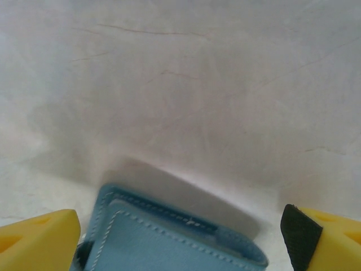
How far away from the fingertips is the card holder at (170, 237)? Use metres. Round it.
0.01
